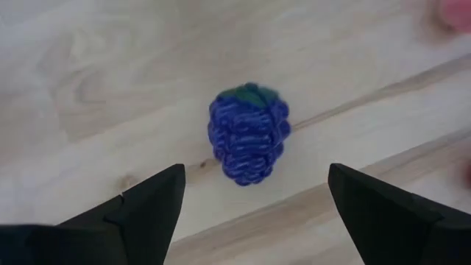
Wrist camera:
Prompt: How much should the hand move in the plane normal to the approach direction to point right at the blue berry? Reply in plain English.
Response: The alignment correction needed for the blue berry in the gripper's own frame is 0.4 cm to the left and 1.4 cm up.

Prompt: How far to go forward till I'm level with the blue berry? Reply in plain English.
Response: The gripper's remaining advance to be level with the blue berry is 2.1 cm.

